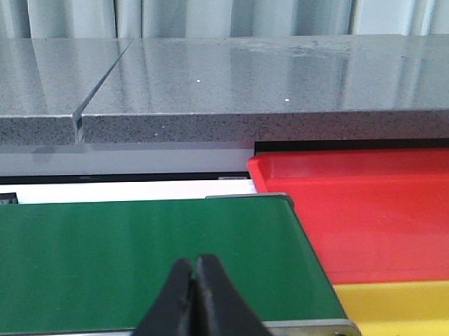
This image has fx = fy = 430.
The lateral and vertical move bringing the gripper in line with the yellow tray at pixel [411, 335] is 16.3 cm to the right and 15.9 cm down.
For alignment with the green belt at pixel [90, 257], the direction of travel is left.
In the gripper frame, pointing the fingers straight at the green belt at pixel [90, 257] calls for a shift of 7.7 cm to the left and 9.5 cm down.
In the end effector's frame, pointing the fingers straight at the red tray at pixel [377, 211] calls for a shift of 20.6 cm to the right and 14.1 cm down.
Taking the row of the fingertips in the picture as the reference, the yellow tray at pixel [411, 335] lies below it.
